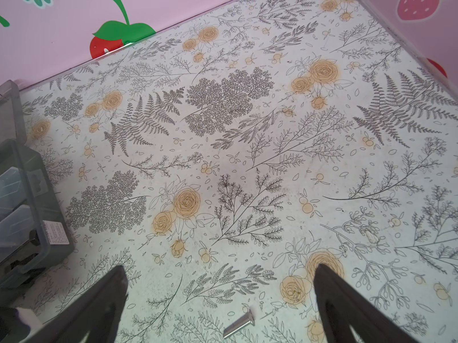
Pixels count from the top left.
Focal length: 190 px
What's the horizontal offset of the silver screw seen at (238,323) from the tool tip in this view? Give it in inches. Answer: 0.8 inches right
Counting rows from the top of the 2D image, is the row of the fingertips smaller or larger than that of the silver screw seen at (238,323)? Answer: smaller
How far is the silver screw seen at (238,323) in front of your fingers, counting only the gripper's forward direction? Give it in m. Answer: approx. 0.057 meters
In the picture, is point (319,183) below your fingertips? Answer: no
